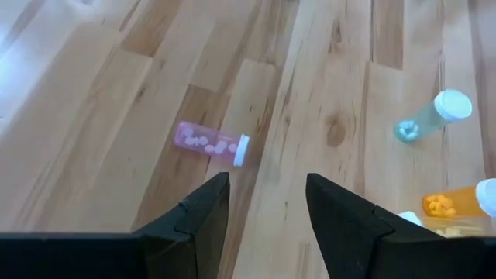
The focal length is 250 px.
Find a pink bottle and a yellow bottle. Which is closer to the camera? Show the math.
Pink bottle: pixel (200, 139), depth ≈ 22.6 cm
Yellow bottle: pixel (469, 201), depth ≈ 18.9 cm
Comparison: 18.9 < 22.6
Answer: yellow bottle
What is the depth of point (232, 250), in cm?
20.4
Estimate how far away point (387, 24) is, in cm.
30.9
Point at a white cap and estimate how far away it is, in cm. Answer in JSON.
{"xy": [452, 101], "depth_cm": 20.4}
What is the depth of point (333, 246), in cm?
8.1
